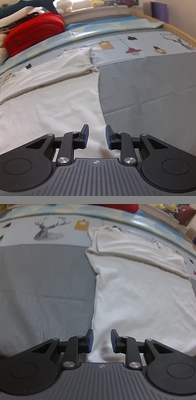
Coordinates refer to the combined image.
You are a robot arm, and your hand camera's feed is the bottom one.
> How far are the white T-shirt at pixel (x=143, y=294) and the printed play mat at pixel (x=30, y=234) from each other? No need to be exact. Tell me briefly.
Estimated: 48cm.
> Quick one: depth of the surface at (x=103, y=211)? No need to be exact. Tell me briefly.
About 57cm.
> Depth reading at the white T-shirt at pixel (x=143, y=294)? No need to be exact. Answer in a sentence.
The white T-shirt at pixel (x=143, y=294) sits about 29cm away.
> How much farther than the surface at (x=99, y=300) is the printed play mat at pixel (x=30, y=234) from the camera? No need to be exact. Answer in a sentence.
The printed play mat at pixel (x=30, y=234) sits 9cm further back.
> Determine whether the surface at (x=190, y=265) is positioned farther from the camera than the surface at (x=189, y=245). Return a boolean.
false
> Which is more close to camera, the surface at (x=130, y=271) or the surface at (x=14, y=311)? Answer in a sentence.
The surface at (x=14, y=311) is closer to the camera.
